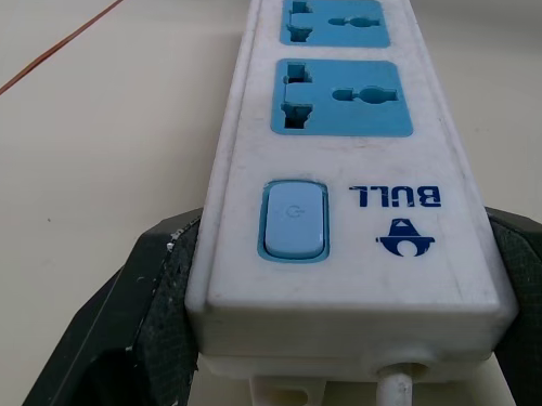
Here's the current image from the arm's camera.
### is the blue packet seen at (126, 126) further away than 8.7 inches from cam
I can't find the blue packet in this picture.

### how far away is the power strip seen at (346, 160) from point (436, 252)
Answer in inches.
I'd say 1.1 inches.

